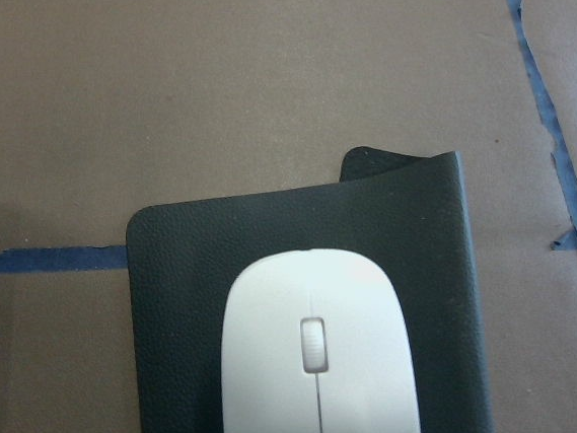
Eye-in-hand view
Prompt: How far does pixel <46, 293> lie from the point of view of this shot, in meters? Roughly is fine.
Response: I'd estimate 0.18m.

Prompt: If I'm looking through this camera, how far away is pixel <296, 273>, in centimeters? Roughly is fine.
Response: Estimated at 15cm.

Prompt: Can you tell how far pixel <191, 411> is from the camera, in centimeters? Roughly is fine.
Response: I'd estimate 17cm.

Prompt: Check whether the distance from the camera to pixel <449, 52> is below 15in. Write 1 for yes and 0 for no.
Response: 1

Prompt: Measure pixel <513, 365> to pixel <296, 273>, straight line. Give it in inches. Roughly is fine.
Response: It comes to 4in.

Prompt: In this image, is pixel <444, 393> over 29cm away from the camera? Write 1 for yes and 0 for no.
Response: 0

